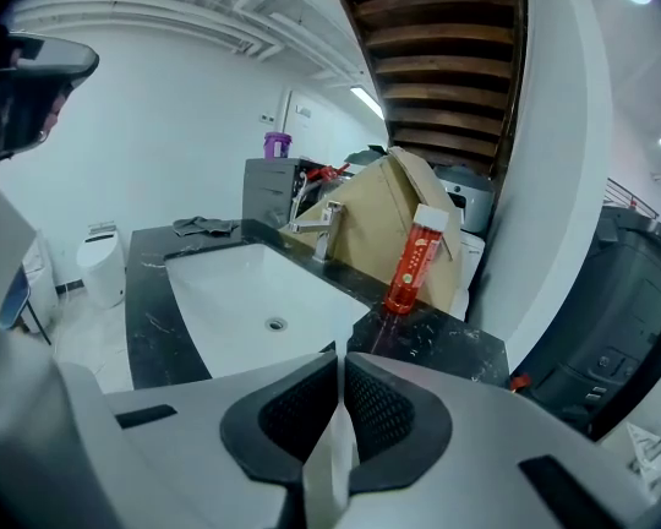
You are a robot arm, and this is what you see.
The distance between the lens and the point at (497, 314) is 23.6 in.
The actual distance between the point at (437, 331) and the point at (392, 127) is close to 90.2 in.
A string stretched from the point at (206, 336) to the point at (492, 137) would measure 89.6 in.
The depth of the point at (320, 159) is 111.2 in.
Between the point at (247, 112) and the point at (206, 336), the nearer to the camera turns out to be the point at (206, 336).
